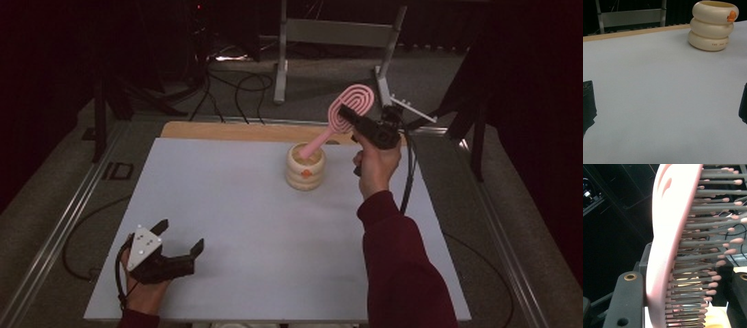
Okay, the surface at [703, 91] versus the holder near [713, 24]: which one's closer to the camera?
The surface at [703, 91]
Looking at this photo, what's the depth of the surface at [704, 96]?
24.0 cm
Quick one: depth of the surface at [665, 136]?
17.8 cm
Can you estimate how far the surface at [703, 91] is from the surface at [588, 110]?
20.3 cm
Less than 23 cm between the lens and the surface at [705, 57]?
No
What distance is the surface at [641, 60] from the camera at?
31.7 cm
